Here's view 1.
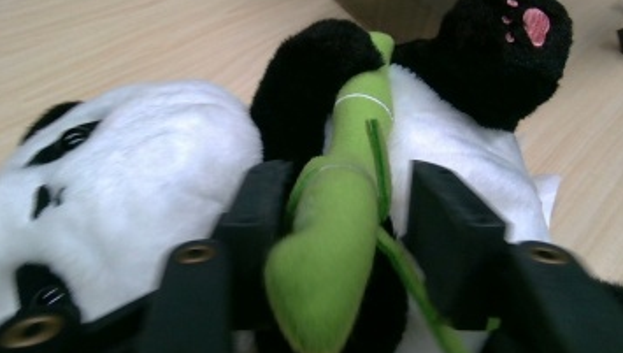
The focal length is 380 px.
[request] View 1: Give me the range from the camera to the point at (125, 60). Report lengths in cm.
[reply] roughly 30.0 cm
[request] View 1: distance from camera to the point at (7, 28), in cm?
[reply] roughly 31.7 cm
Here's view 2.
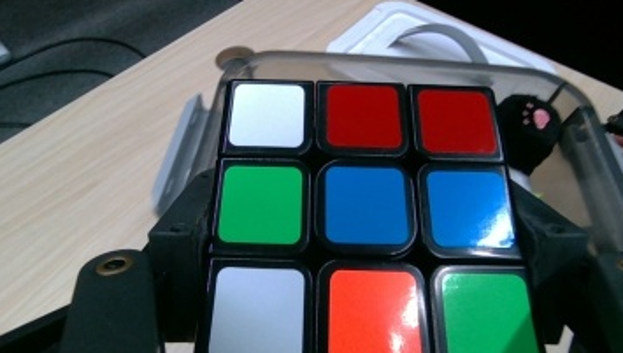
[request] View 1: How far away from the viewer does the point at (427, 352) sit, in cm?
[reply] roughly 9.5 cm
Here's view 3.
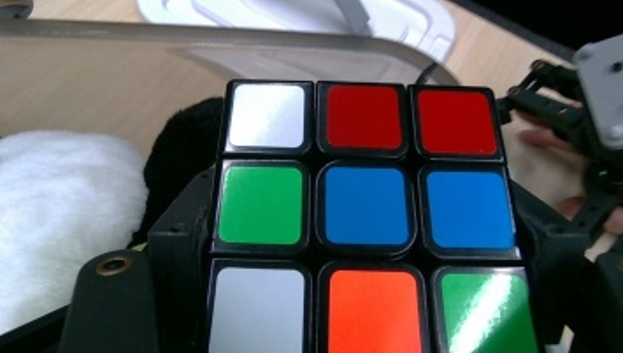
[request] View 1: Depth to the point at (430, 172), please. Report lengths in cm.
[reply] roughly 8.7 cm
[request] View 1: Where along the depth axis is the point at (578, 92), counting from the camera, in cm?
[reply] roughly 30.8 cm
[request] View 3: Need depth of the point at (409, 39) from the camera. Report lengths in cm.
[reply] roughly 32.9 cm
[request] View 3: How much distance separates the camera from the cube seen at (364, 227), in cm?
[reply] roughly 7.6 cm
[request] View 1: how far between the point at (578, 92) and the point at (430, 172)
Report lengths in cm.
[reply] roughly 30.1 cm
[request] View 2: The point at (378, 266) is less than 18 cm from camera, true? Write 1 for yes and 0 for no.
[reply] 1
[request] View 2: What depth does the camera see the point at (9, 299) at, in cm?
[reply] roughly 29.6 cm
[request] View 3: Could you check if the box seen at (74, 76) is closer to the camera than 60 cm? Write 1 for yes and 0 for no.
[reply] 1
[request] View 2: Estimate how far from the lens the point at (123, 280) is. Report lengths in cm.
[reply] roughly 6.3 cm
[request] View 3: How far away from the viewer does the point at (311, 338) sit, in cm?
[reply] roughly 6.8 cm
